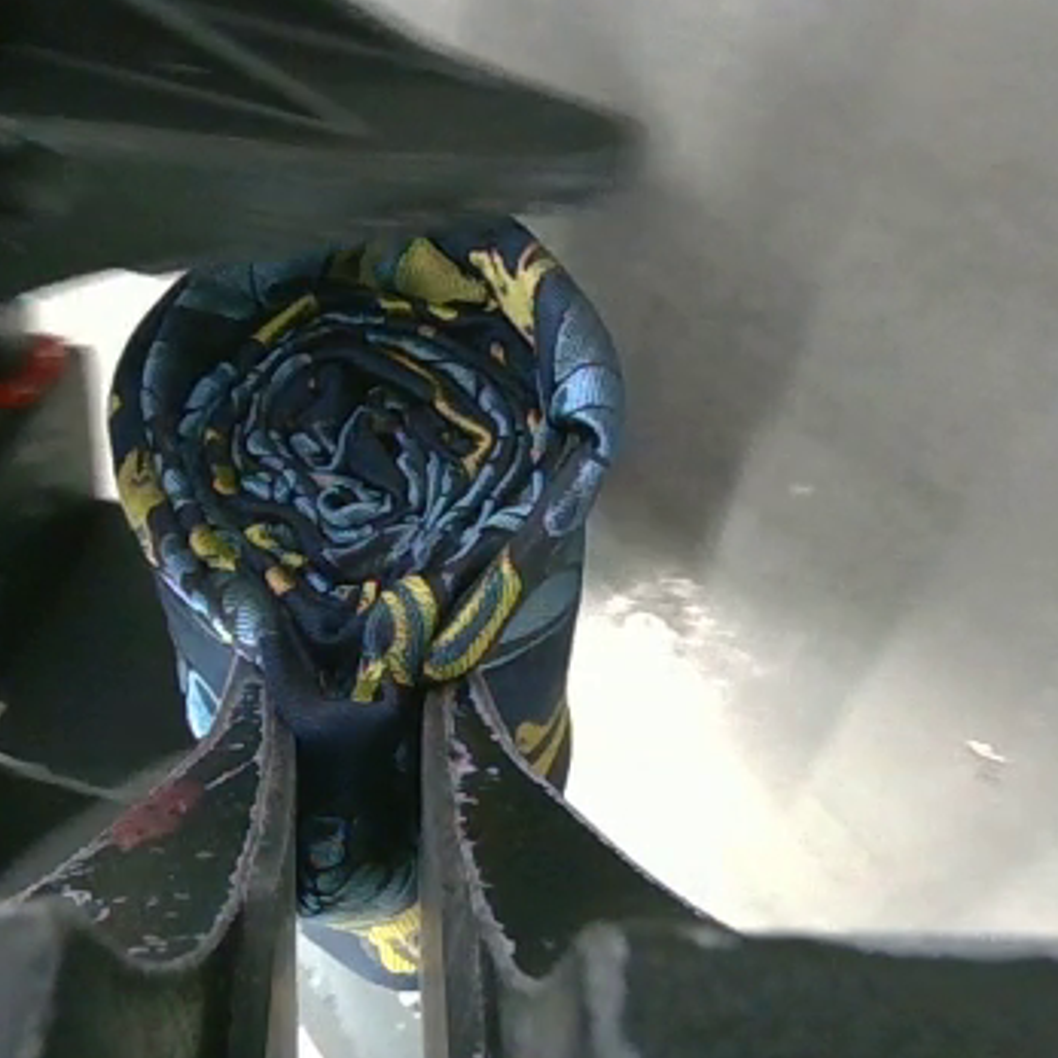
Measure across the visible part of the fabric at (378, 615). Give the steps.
Physical span ≈ 4.8 cm
Edges: (178, 648), (582, 583)
Span in the image = √((582 - 178)² + (648 - 583)²) = 409 px
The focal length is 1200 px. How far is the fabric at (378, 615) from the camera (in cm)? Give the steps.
Depth = focal length · physical span / span in the image = 1200 · 4.8 / 409 = 14.1 cm
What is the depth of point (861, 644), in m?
0.155
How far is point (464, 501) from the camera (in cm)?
14.0
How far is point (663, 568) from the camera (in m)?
0.182
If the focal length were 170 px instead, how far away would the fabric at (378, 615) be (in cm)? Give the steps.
Depth = focal length · physical span / span in the image = 170 · 4.8 / 409 = 2.0 cm
